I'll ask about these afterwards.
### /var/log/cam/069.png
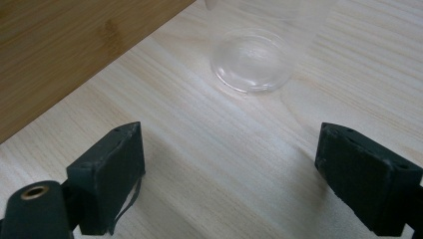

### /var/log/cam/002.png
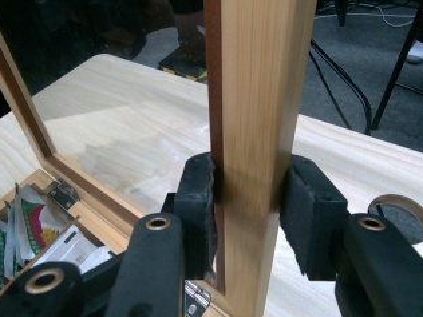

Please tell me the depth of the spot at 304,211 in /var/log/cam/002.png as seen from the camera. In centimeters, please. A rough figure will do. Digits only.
8
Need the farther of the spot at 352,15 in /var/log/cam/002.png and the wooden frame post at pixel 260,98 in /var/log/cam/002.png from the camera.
spot at 352,15 in /var/log/cam/002.png
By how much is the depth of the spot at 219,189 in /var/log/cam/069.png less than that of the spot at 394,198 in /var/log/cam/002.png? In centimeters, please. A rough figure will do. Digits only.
17
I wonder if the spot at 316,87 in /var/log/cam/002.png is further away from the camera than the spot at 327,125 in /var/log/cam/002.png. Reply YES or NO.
YES.
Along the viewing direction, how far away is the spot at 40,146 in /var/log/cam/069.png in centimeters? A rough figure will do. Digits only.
11
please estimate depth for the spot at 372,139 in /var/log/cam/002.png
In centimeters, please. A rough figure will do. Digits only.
31
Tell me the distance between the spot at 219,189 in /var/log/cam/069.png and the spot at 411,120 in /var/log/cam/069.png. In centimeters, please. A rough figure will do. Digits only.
11
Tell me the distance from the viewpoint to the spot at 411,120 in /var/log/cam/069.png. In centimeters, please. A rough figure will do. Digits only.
11
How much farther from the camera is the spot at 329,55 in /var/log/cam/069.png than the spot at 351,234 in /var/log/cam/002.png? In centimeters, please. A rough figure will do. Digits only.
7
